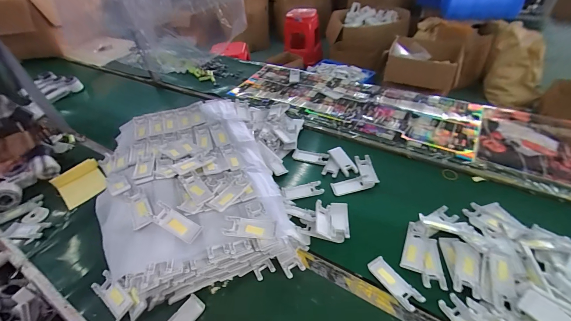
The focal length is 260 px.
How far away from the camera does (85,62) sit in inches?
65.01

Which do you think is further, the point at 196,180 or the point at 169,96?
the point at 169,96

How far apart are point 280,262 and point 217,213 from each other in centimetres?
16.5

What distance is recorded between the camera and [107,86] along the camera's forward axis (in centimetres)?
158.9

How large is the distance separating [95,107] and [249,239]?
1486 millimetres

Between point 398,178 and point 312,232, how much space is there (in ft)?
0.935

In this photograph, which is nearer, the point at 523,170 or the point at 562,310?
the point at 562,310

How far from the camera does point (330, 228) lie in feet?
1.983

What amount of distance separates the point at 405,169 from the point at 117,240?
2.353ft

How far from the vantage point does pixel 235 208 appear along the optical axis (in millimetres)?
566

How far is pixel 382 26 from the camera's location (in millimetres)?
2380

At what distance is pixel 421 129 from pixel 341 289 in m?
0.576

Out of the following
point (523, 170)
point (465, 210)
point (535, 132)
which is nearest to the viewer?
point (465, 210)

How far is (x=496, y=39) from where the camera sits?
2.036 m

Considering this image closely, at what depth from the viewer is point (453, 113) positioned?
0.886 metres

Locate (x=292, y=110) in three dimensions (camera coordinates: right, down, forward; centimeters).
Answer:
(2.7, -18.8, 99.9)

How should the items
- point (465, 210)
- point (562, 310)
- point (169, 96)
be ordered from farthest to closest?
1. point (169, 96)
2. point (465, 210)
3. point (562, 310)

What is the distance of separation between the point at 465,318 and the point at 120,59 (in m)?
2.082

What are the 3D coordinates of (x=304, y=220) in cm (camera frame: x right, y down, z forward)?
(4.6, 14.4, 63.2)

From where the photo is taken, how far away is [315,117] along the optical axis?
3.112 ft

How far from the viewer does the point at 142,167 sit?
661 mm

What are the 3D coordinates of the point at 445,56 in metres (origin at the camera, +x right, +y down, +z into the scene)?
(1.336, -0.869, 2.213)

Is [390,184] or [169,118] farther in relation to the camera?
[169,118]
